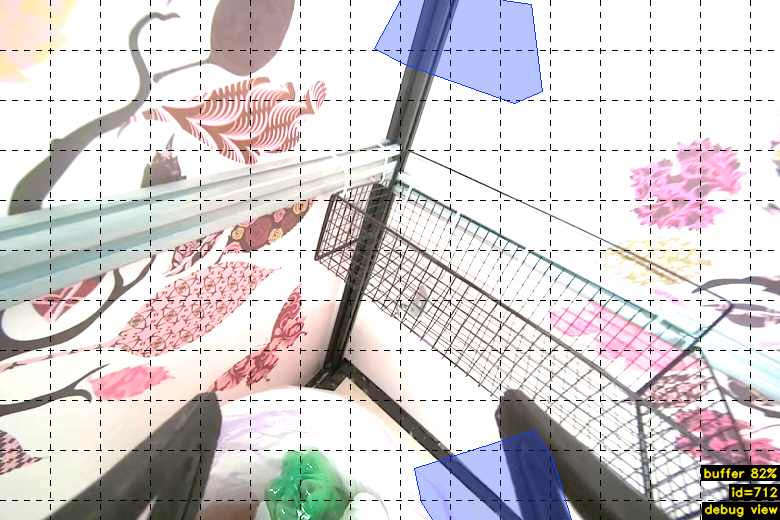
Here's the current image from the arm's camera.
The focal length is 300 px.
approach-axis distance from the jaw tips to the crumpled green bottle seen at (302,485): 9.4 cm
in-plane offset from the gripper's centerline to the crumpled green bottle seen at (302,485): left 4.9 cm / down 23.3 cm
